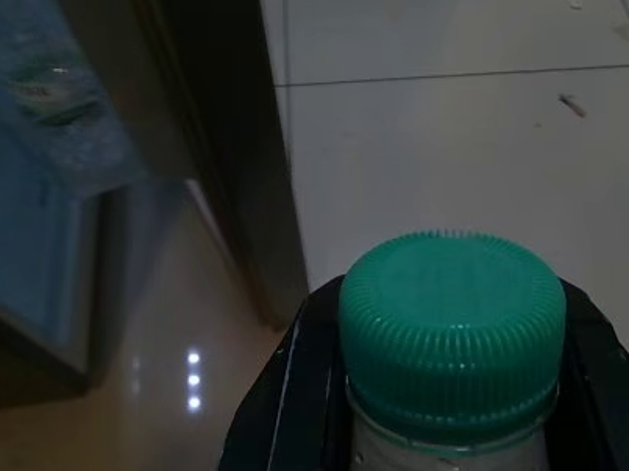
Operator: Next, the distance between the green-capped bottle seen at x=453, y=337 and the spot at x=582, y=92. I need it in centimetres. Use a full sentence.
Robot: A straight line from the green-capped bottle seen at x=453, y=337 to the spot at x=582, y=92 would be 84cm long.
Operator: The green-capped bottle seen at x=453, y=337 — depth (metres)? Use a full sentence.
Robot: Seen from the camera, the green-capped bottle seen at x=453, y=337 lies at a depth of 0.06m.
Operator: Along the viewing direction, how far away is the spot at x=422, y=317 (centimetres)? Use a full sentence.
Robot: From the viewpoint of this photo, the spot at x=422, y=317 is 6cm away.
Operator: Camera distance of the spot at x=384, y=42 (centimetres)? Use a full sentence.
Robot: The z-distance from the camera to the spot at x=384, y=42 is 85cm.
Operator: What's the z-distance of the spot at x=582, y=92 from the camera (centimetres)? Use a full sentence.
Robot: From where the picture was taken, the spot at x=582, y=92 is about 80cm away.
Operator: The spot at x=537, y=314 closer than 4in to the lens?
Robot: Yes.
